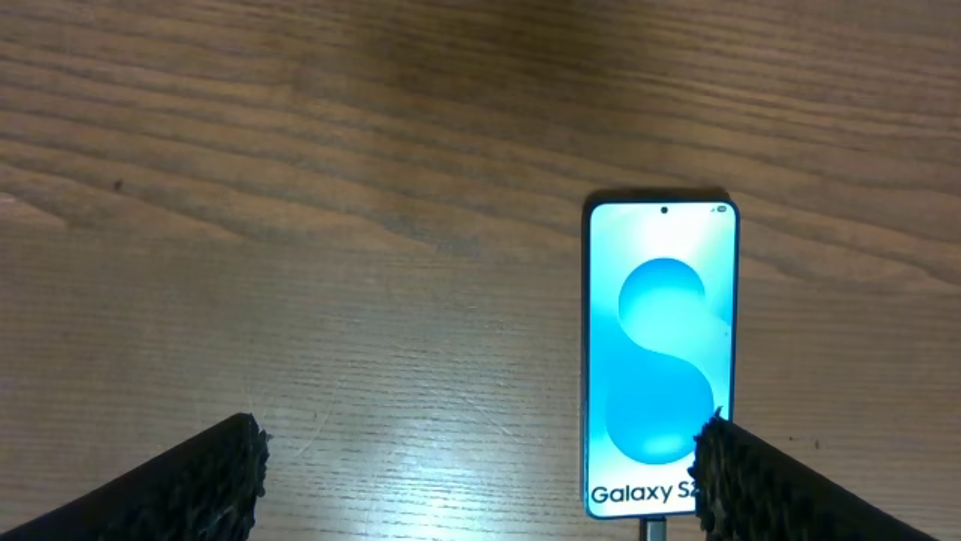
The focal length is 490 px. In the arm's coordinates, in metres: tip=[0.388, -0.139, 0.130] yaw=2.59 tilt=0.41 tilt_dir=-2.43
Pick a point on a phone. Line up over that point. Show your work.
Phone: pixel (662, 235)
Going straight down, the gripper lands at: (444, 324)
Gap right in the image ~ 0.102 m
Gap up in the image ~ 0.043 m
Image right, in the arm's axes = (cos(yaw), sin(yaw)) = (cos(2.59), sin(2.59)) = (-0.852, 0.524)
Image up, in the arm's axes = (-sin(yaw), cos(yaw)) = (-0.524, -0.852)
Move = gap right * image right + gap up * image up = 0.102 * (-0.852, 0.524) + 0.043 * (-0.524, -0.852) = (-0.109, 0.017) m
Target = tip + move = (0.388, -0.139) + (-0.109, 0.017) = (0.279, -0.122) m
Length of the move = sqrt((-0.109)**2 + 0.017**2) = 0.110 m
Lined up before moving (within 0.02 m)? 0.110 >= 0.02, so no
